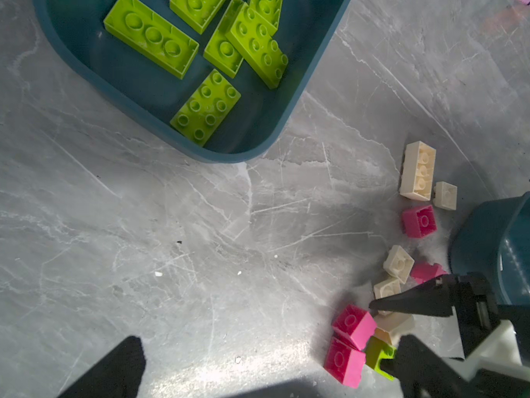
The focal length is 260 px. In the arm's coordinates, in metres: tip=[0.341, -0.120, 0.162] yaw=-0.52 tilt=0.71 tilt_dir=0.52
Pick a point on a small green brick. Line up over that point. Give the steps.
Small green brick: at (211, 102)
Where the gripper would land: (203, 287)
Error right in the picture ≈ -0.002 m
Error up in the picture ≈ 0.150 m
Picture right, in the arm's axes = (cos(yaw), sin(yaw)) = (cos(-0.52), sin(-0.52)) = (0.868, -0.497)
Picture up, in the arm's axes = (-sin(yaw), cos(yaw)) = (0.497, 0.868)
Move = error right × picture right + error up × picture up = -0.002 × (0.868, -0.497) + 0.150 × (0.497, 0.868) = (0.073, 0.131) m
Goal = tip + move = (0.341, -0.120) + (0.073, 0.131) = (0.414, 0.011) m
Length of the move = √(0.073² + 0.131²) = 0.150 m
Lined up to begin with (within 0.02 m)? 0.150 ≥ 0.02, so no
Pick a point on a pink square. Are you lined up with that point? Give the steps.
Pink square: at (345, 360)
Where the gripper would land: (203, 287)
Error right in the picture ≈ 0.139 m
Error up in the picture ≈ -0.074 m
Picture right, in the arm's axes = (cos(yaw), sin(yaw)) = (cos(-0.52), sin(-0.52)) = (0.868, -0.497)
Picture up, in the arm's axes = (-sin(yaw), cos(yaw)) = (0.497, 0.868)
Move = error right × picture right + error up × picture up = 0.139 × (0.868, -0.497) + (-0.074) × (0.497, 0.868) = (0.084, -0.133) m
Goal = tip + move = (0.341, -0.120) + (0.084, -0.133) = (0.425, -0.253) m
Length of the move = √(0.084² + (-0.133)²) = 0.157 m
Lined up (within 0.02 m)? 0.157 ≥ 0.02, so no
